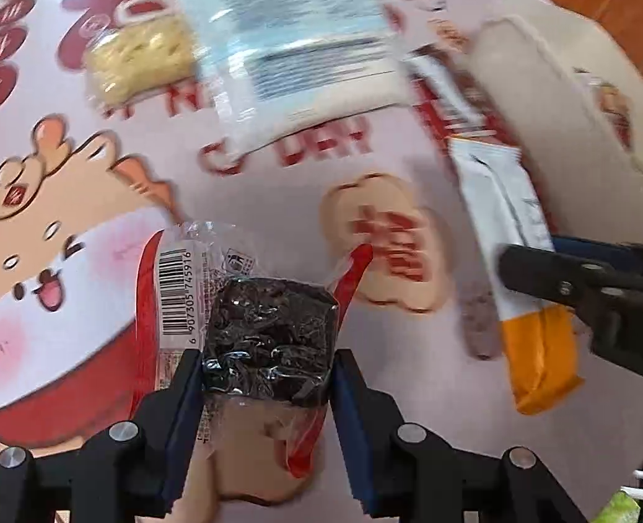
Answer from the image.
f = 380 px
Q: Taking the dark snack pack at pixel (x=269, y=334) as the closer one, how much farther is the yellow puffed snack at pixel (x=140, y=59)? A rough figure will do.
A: Approximately 9 cm
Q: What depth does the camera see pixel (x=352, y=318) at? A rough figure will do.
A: Approximately 20 cm
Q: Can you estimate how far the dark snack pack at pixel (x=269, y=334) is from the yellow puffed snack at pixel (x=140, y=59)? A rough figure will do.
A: Approximately 20 cm
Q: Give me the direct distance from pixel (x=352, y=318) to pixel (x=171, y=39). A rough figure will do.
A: Approximately 21 cm
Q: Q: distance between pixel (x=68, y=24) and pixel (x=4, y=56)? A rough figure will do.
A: Approximately 7 cm
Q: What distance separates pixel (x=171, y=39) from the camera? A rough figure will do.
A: Approximately 21 cm
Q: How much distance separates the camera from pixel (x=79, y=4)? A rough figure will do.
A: Approximately 24 cm
